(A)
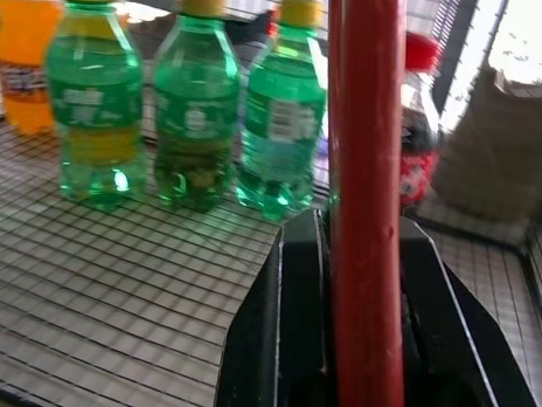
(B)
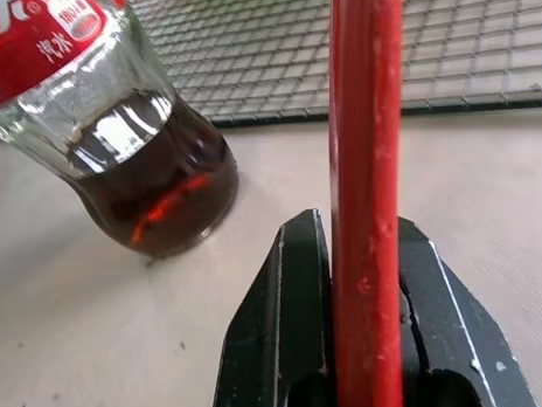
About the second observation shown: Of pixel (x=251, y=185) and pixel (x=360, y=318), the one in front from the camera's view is pixel (x=360, y=318).
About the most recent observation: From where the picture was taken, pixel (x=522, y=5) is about 6.9 inches away.
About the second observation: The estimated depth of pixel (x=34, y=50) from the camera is 5.0 inches.
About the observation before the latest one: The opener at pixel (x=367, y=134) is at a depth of 2.2 inches.
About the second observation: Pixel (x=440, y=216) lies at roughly 5.3 inches from the camera.
